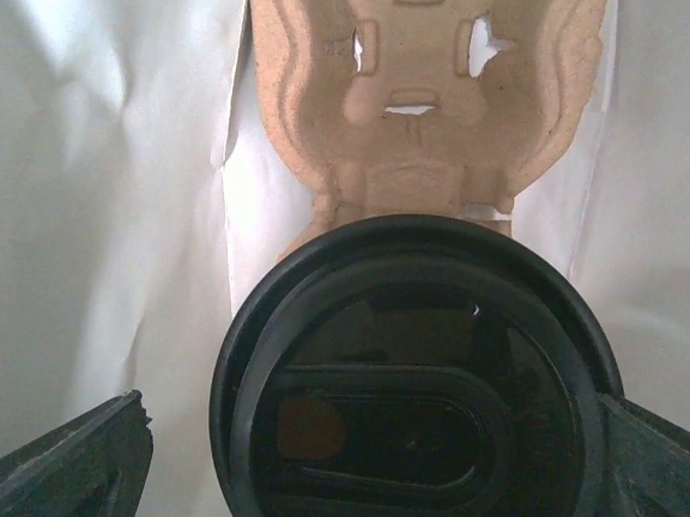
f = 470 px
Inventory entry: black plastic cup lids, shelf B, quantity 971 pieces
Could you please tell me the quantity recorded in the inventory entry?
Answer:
971 pieces
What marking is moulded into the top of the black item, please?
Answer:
A raised, rounded-end loop
Distance of the surface at <128, 362> from the lens (cm)? Roughly is fine.
Answer:
19 centimeters.
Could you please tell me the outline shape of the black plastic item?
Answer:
Round
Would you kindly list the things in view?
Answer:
A black plastic lid, a brown moulded cardboard carrier, a whitish paper-like surface, and dark gripper fingers at the lower edges.
